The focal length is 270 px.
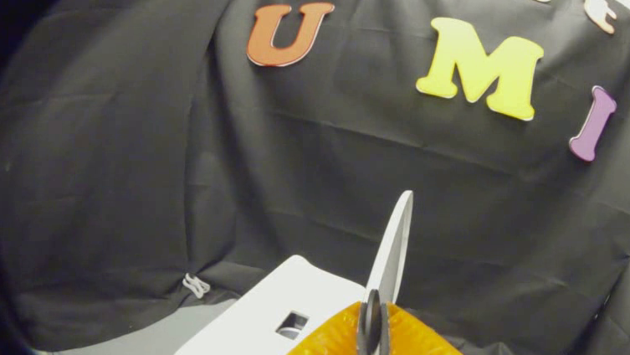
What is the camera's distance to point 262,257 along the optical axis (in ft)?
4.048

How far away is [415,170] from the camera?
0.861 metres

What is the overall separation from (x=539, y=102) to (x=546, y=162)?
241 millimetres

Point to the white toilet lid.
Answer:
[393, 245]

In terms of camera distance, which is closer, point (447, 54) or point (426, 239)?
point (447, 54)

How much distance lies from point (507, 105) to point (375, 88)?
449 mm

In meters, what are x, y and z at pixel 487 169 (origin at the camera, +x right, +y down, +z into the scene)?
(0.557, -0.040, 0.754)

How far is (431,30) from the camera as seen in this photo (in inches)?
28.76

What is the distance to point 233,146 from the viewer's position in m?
1.138

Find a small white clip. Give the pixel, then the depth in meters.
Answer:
(196, 285), 1.158 meters

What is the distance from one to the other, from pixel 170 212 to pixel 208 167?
29.5 cm

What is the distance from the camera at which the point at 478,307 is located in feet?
2.763

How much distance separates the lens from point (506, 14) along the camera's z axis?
1.912 ft

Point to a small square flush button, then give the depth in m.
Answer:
(293, 325), 0.349 m

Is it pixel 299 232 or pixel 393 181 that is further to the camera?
pixel 299 232

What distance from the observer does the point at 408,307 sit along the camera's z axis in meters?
0.992

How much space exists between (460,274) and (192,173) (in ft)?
4.108

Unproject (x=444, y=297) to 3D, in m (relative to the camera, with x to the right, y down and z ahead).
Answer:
(0.513, 0.571, 0.912)

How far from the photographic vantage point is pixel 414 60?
30.81 inches
